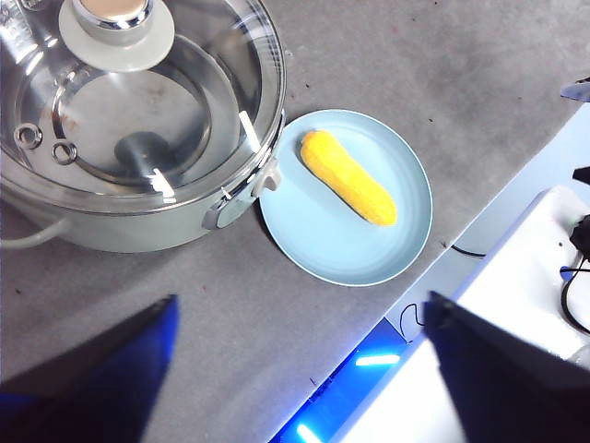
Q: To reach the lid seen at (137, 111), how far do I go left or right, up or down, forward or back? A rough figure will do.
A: 14 cm left, 3 cm up and 25 cm forward, relative to the hand.
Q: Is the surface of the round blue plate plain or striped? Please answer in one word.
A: Plain
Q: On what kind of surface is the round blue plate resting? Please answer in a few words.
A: A flat grey surface
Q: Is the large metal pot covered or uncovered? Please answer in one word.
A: Covered
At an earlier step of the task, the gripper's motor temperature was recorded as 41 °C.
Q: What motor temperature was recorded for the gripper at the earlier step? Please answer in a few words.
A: 41 °C
